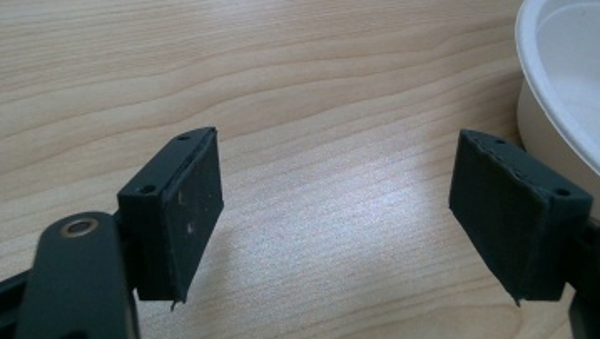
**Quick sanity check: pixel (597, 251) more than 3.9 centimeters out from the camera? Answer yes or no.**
yes

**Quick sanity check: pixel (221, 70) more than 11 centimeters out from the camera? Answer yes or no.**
yes

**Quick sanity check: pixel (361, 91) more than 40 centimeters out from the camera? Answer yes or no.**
no

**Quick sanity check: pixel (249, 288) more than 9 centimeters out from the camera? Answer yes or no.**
yes

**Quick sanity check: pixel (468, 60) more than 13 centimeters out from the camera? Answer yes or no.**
yes

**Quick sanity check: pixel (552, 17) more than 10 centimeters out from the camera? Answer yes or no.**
yes

